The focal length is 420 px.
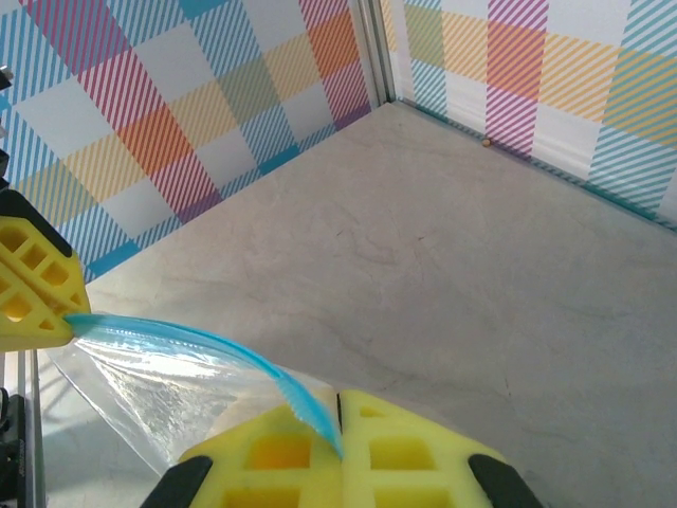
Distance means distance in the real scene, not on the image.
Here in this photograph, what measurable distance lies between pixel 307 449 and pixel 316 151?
70.0 cm

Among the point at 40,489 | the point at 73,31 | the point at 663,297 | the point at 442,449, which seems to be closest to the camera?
the point at 442,449

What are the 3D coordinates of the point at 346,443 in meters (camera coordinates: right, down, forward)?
(0.002, 0.031, 0.067)

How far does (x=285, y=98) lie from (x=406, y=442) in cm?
74.1

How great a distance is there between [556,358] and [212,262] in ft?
1.504

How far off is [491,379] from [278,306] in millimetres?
261

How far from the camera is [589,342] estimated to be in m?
0.394

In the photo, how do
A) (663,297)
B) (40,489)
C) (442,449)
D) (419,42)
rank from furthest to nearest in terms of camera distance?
(419,42)
(40,489)
(663,297)
(442,449)

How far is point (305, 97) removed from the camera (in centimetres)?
75.6

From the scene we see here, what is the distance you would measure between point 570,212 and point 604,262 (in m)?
0.083

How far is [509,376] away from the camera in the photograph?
0.393m

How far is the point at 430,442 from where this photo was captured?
0.224ft

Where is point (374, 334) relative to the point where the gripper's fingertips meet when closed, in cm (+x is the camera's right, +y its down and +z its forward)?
(4.5, 5.3, 36.9)

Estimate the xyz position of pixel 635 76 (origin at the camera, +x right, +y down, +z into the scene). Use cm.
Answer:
(30.5, -18.1, 41.6)

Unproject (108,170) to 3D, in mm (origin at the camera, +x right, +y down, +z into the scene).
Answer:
(-352, -132, 646)

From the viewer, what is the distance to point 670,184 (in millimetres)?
445

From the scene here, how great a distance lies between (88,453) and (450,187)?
55.4cm

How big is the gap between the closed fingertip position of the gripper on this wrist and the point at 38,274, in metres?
0.170

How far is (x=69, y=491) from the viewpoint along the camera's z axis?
434 millimetres

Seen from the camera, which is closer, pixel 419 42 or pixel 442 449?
pixel 442 449

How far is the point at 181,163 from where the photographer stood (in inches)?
27.61

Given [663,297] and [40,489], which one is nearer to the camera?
[663,297]

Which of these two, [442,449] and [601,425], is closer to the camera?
[442,449]

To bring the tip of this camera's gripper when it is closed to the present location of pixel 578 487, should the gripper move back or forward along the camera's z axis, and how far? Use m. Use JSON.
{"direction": "forward", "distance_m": 0.230}

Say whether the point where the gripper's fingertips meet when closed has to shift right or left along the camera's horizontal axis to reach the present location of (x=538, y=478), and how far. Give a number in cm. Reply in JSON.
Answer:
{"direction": "right", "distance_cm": 16.5}

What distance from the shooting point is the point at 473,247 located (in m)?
0.506

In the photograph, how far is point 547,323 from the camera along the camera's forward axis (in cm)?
41.8
